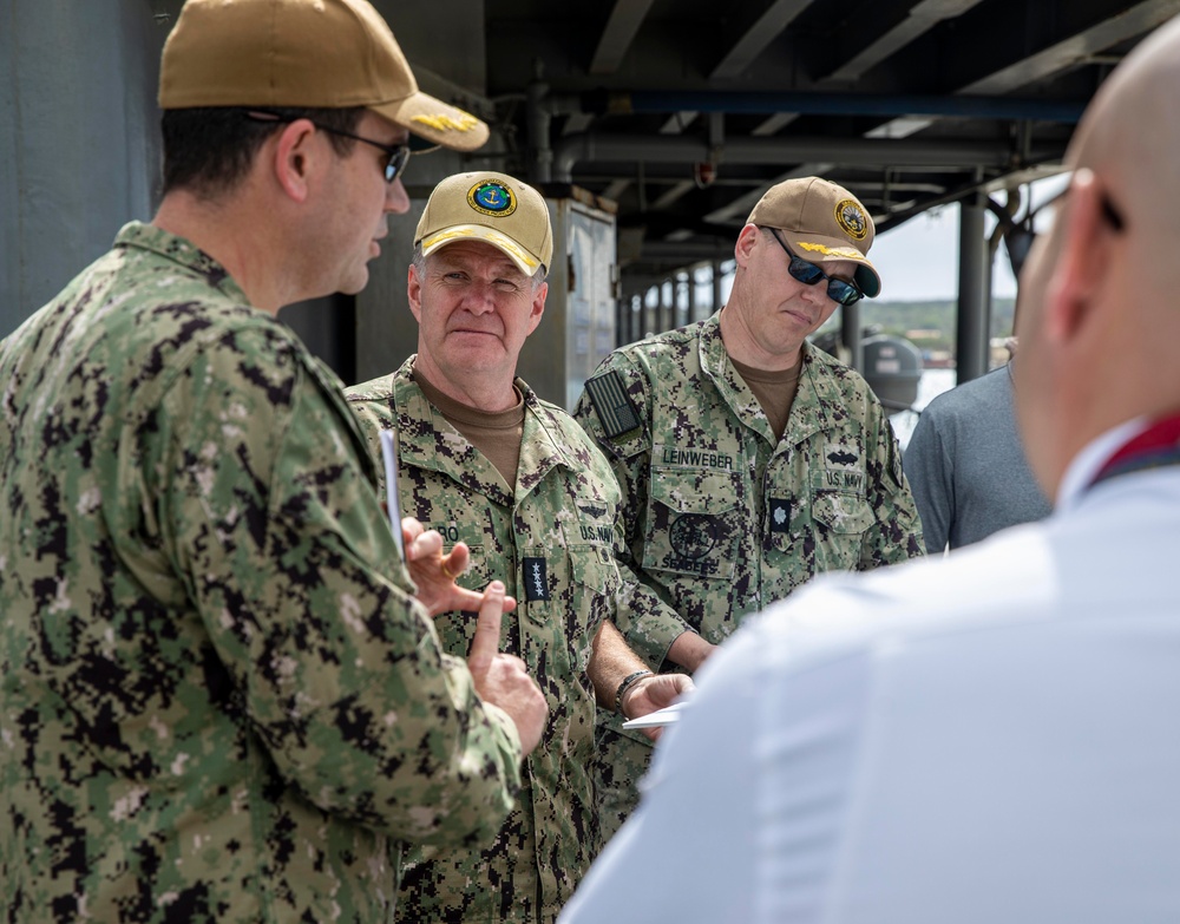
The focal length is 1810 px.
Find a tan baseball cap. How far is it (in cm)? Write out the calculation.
Position in the image: (489, 217)
Edges: (426, 204), (552, 231)
Apparent size = sqrt((552 - 426)**2 + (231 - 204)**2) = 129 px
True size ~ 16.5 cm
Depth = focal length * true size / apparent size = 1810 * 16.5 / 129 = 231.5 cm
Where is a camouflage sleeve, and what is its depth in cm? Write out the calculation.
Position in the image: (319, 603)
Edges: (195, 362), (446, 840)
Apparent size = sqrt((446 - 195)**2 + (840 - 362)**2) = 540 px
True size ~ 44.8 cm
Depth = focal length * true size / apparent size = 1810 * 44.8 / 540 = 150.2 cm
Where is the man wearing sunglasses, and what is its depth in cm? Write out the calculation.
Position in the image: (749, 446)
Edges: (613, 829), (830, 187)
Apparent size = sqrt((830 - 613)**2 + (829 - 187)**2) = 678 px
True size ~ 96.7 cm
Depth = focal length * true size / apparent size = 1810 * 96.7 / 678 = 258.2 cm
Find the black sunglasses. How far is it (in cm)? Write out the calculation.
Position in the image: (389, 149)
Edges: (247, 112), (407, 162)
Apparent size = sqrt((407 - 247)**2 + (162 - 112)**2) = 168 px
True size ~ 15.3 cm
Depth = focal length * true size / apparent size = 1810 * 15.3 / 168 = 164.8 cm
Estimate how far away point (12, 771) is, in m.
1.53
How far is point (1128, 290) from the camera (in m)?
1.17
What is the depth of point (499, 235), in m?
2.29
